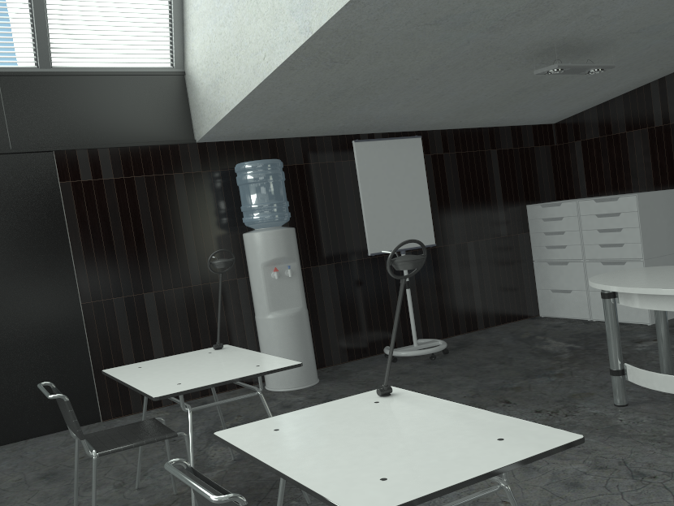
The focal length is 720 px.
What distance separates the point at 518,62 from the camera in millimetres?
5274

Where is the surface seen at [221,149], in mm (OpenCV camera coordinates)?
(-923, -828, 5747)

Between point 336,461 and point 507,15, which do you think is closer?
point 336,461

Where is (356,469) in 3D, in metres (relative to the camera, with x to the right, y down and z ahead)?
(0.05, 0.55, 1.83)

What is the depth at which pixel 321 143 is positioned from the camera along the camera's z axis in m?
6.24

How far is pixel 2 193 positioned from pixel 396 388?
353 centimetres

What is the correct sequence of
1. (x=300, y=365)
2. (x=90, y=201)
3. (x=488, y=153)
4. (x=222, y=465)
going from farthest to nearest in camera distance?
1. (x=488, y=153)
2. (x=90, y=201)
3. (x=222, y=465)
4. (x=300, y=365)

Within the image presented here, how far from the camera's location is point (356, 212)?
6386mm

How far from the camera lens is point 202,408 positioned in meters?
3.16

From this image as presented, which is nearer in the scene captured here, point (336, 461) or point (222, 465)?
point (336, 461)

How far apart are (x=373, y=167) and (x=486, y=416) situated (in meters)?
4.07

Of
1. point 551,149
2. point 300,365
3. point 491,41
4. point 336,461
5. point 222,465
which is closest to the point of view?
point 336,461

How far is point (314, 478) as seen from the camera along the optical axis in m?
1.80

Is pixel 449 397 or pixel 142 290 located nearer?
pixel 449 397

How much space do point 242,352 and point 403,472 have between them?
2.03 metres

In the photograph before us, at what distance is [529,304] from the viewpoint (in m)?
7.48

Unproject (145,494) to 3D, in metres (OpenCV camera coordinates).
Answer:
(-0.98, 1.24, 3.67)

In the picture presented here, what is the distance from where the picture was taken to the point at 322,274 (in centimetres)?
619

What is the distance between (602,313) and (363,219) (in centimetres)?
246

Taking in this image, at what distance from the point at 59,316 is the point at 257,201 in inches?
64.9

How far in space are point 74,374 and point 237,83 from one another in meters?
2.37

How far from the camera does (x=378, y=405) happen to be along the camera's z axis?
2399 mm

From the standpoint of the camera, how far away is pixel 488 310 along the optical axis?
283 inches
